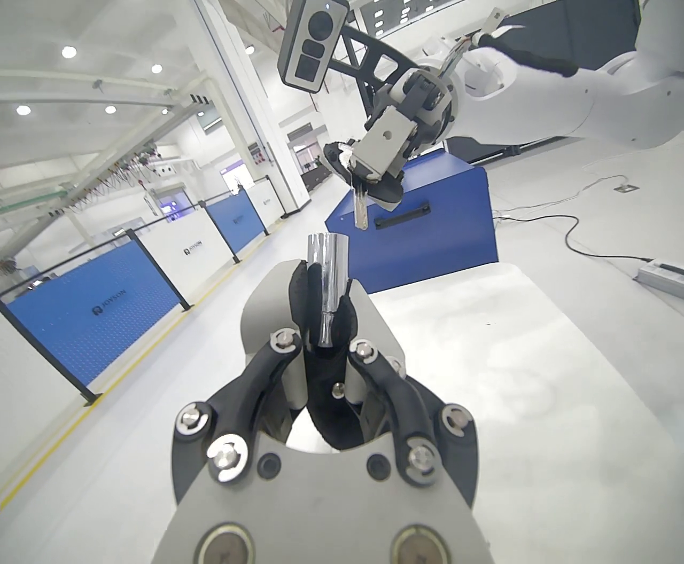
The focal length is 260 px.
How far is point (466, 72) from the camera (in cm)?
22.4
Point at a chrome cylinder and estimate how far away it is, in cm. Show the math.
Pixel: (328, 256)
Edges: (326, 346), (328, 232)
Span in pixels = √((328 - 326)² + (346 - 232)²) = 114 px
Actual span ≈ 5.1 cm
Depth = focal length · actual span / span in pixels = 260 · 5.1 / 114 = 11.6 cm
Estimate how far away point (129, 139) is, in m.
4.466
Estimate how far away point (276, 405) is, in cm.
8.3
